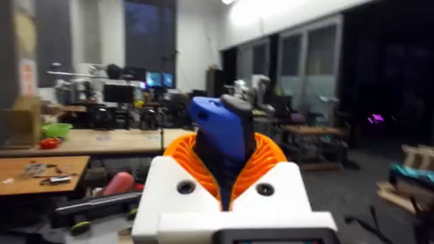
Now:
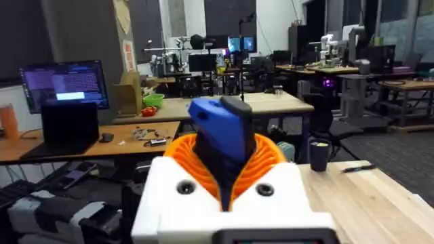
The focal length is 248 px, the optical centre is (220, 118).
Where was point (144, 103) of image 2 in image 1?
[43, 133]
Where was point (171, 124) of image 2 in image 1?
[77, 159]
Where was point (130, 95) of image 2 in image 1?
[25, 123]
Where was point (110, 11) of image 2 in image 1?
[11, 24]
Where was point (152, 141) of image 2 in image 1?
[52, 179]
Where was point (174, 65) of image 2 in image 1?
[86, 93]
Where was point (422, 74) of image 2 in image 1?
[311, 123]
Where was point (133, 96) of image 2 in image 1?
[29, 124]
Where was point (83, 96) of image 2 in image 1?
out of view
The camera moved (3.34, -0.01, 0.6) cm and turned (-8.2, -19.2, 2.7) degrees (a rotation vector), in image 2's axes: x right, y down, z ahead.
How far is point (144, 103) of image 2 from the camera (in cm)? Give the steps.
Match in image 1: (43, 133)
Lens distortion: small
Without the rotation = (43, 133) rotated by (8.2, 19.2, -2.7) degrees = (147, 103)
Parallax in x = 147 − 144 = 3 px, too small to triangulate
Estimated depth ≈ 254.1 cm
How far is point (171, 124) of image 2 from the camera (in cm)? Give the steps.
Match in image 1: (77, 159)
Lens distortion: small
Without the rotation = (77, 159) rotated by (8.2, 19.2, -2.7) degrees = (175, 124)
Parallax in x = 175 − 171 = 4 px, too small to triangulate
Estimated depth ≈ 196.9 cm
